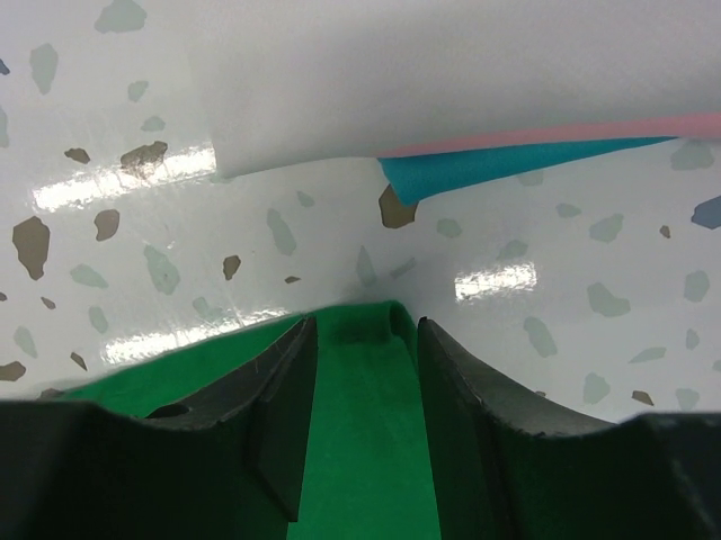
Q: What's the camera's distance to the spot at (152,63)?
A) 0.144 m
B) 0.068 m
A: A) 0.144 m
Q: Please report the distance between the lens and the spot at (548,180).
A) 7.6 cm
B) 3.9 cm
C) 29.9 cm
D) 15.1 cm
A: D) 15.1 cm
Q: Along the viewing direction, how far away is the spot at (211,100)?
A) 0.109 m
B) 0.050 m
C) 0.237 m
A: A) 0.109 m
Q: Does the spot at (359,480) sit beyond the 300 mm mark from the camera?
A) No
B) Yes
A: A) No
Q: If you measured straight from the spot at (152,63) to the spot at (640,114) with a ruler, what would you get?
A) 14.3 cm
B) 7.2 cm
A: A) 14.3 cm
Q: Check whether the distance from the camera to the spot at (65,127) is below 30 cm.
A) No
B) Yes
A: B) Yes
